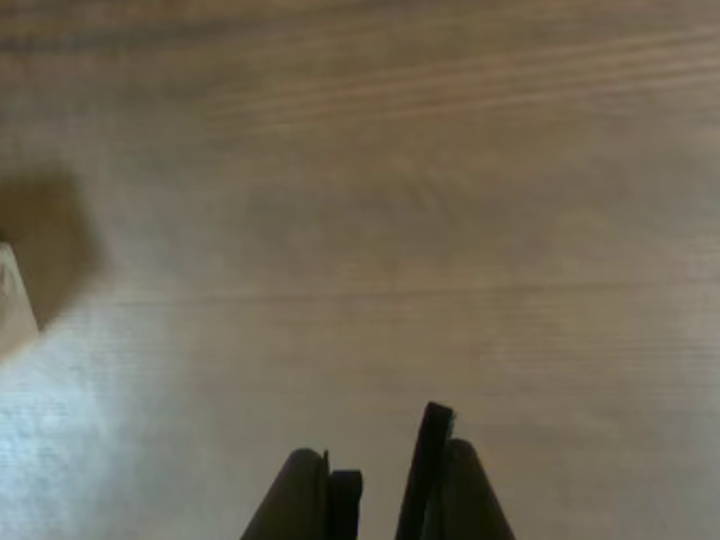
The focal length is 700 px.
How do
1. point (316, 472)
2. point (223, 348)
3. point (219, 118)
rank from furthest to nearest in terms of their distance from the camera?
point (223, 348) → point (219, 118) → point (316, 472)

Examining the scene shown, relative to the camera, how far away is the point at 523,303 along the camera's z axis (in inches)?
6.71

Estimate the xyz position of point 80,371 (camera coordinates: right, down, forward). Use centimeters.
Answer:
(-8.5, 3.1, 20.9)

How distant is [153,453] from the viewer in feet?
0.697

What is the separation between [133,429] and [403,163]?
11.7 centimetres

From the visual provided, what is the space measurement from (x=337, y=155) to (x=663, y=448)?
10.7 centimetres

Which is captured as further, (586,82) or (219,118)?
(219,118)

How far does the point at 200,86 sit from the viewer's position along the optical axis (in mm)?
171

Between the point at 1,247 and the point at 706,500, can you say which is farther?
the point at 1,247

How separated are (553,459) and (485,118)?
8.9cm

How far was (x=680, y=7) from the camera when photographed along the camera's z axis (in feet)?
0.465

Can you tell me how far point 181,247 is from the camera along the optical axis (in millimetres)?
187

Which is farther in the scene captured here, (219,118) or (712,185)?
(219,118)

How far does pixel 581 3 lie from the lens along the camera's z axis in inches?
5.74

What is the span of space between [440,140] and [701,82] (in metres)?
0.056

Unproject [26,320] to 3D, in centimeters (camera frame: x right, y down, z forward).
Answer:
(-9.9, 1.5, 20.5)

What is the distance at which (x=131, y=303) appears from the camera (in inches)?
7.74

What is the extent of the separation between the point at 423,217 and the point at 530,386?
51mm

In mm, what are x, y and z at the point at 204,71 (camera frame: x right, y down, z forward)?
(-39, -49, 169)

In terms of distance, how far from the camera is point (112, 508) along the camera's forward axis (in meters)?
0.224

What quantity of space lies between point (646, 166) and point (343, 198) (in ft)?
0.228

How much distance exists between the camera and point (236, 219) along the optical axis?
18.0 centimetres

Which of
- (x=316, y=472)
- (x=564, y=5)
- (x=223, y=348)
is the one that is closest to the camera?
(x=316, y=472)
